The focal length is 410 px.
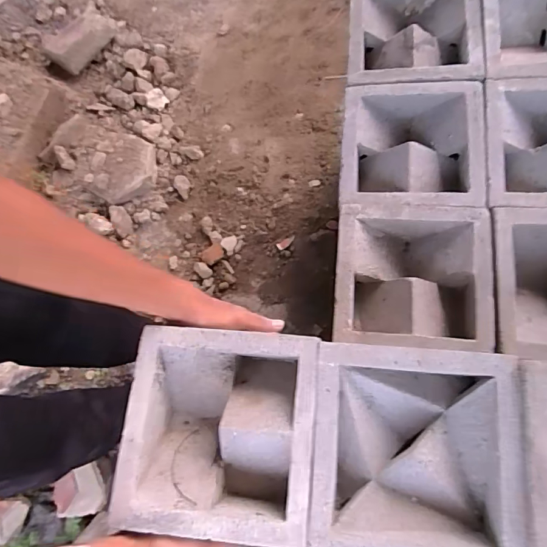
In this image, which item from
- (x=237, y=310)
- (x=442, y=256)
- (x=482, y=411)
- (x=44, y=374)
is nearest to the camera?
(x=482, y=411)

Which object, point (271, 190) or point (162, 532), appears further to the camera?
point (271, 190)

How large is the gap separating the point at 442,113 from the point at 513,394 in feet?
1.38

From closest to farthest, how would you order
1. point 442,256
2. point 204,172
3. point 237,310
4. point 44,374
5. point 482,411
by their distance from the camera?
1. point 482,411
2. point 237,310
3. point 442,256
4. point 44,374
5. point 204,172

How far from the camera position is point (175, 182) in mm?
1199

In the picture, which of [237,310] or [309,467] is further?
[237,310]

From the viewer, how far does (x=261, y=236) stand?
1146 mm

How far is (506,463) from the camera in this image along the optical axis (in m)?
0.39

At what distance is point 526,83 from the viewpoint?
0.57m

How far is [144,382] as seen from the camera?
0.46 metres

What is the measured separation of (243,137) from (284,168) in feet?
0.52

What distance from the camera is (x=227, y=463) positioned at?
45.9 cm

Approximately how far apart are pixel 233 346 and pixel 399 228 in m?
0.29

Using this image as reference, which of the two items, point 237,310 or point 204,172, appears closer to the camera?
point 237,310

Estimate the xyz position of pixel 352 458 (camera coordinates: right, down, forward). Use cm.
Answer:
(8.6, 19.8, 44.7)

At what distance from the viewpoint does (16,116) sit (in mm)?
1048

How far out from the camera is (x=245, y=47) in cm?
127.5

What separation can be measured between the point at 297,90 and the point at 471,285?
0.93 meters

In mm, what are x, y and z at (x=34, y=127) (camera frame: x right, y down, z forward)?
(-591, -362, 1051)

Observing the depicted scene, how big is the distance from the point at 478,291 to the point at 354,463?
263 millimetres

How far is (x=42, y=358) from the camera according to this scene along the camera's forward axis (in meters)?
0.75

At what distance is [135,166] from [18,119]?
0.28 metres

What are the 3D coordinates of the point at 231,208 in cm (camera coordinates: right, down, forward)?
(-11.6, -18.4, 117.4)
